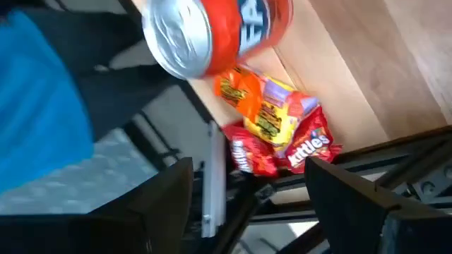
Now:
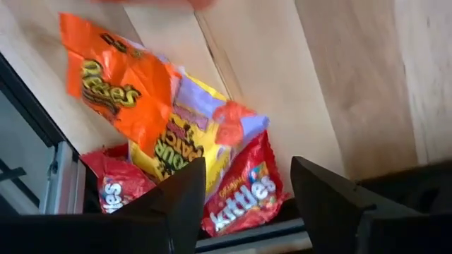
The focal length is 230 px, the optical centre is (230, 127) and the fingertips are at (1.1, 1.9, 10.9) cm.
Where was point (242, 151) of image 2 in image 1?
[304, 119]
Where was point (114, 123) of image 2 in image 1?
[236, 108]
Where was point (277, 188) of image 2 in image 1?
[330, 142]
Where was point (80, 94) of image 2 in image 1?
[220, 95]
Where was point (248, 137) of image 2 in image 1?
[306, 111]
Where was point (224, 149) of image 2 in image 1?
[293, 119]
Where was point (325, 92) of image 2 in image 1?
[357, 77]
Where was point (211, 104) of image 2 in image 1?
[284, 94]
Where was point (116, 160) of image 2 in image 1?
[238, 128]
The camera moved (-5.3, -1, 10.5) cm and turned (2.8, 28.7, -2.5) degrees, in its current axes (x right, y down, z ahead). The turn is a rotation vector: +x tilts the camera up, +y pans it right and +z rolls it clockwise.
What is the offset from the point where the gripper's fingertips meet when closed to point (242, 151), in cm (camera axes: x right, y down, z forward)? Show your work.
Same point in image 1: (304, 119)
Lens distortion: small
With the camera's turn undone = (304, 119) rotated by (-2.8, -28.7, 2.5) degrees = (186, 131)
Shift in x = 186 - 242 = -56 px
Pixels from centre = 186 - 230 = -44 px
Depth = (focal length * move right - pixels from centre * move ahead) / shift = (230 * (-5.3) - (-44) * 10.5) / (-56) = (-1219 - (-462)) / (-56) = -757 / (-56) = 13.5 cm
Right of the camera = (x - centre x) * depth / focal length = (242 - 230) * 13.5 / 230 = 0.7 cm
Down from the camera = (y - centre y) * depth / focal length = (151 - 127) * 13.5 / 230 = 1.4 cm
From the fingertips = (right, down, depth) - fingertips = (0.7, 1.4, 13.5) - (1.1, 1.9, 10.9) = (-0.4, -0.5, 2.6) cm
Between the fingers? no
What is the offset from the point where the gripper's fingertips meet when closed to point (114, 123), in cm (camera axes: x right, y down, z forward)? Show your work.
Same point in image 1: (236, 108)
Lens distortion: small
With the camera's turn undone = (236, 108) rotated by (-2.8, -28.7, 2.5) degrees = (113, 115)
Shift in y = 115 - 123 = -8 px, too small to triangulate
Depth by eye ≈ 12.9 cm
Right of the camera = (x - centre x) * depth / focal length = (114 - 230) * 12.9 / 230 = -6.5 cm
Down from the camera = (y - centre y) * depth / focal length = (123 - 127) * 12.9 / 230 = -0.2 cm
From the fingertips = (right, down, depth) - fingertips = (-6.5, -0.2, 12.9) - (1.1, 1.9, 10.9) = (-7.6, -2.1, 2.0) cm
Between the fingers? no
